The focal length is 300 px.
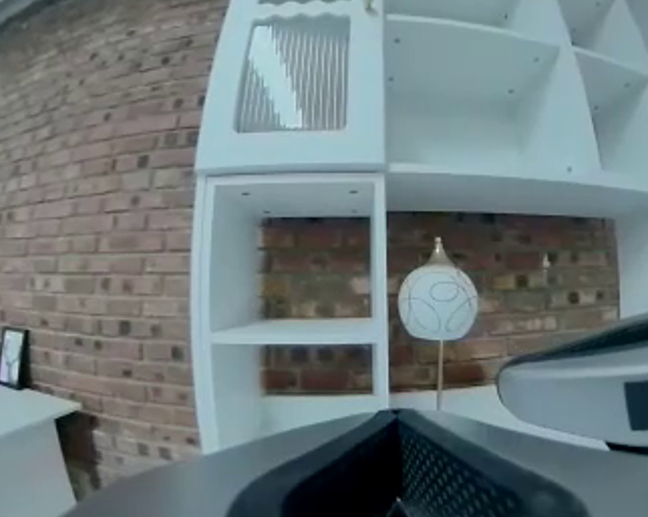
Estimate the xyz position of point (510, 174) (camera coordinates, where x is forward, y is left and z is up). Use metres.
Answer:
(0.425, -0.298, 0.142)

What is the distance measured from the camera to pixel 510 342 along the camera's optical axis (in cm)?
67.8

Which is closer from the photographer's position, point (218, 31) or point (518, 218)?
point (518, 218)

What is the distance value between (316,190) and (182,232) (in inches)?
18.90

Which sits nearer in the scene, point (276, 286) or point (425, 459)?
point (425, 459)

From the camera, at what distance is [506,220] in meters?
0.71

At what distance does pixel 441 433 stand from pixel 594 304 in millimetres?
933

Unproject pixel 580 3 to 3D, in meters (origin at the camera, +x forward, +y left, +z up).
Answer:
(0.506, -0.674, 0.743)

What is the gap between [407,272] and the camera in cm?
72.6

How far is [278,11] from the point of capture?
48.4cm

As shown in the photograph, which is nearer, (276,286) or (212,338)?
(212,338)

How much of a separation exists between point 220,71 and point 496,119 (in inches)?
25.76

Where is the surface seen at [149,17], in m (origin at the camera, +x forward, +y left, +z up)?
(0.910, 0.680, 0.867)

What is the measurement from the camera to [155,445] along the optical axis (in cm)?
76.3

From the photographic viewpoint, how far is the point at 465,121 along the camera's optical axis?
0.68 metres

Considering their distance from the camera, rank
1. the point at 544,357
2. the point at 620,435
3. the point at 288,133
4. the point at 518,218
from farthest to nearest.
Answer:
the point at 518,218
the point at 288,133
the point at 544,357
the point at 620,435

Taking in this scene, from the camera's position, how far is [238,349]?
21.82 inches

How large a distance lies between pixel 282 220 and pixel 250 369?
36.3 centimetres

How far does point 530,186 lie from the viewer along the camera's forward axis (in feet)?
1.49

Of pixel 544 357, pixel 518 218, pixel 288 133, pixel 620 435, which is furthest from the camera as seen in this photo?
pixel 518 218

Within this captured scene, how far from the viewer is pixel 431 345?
703 mm

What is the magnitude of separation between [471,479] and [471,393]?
2.240 ft
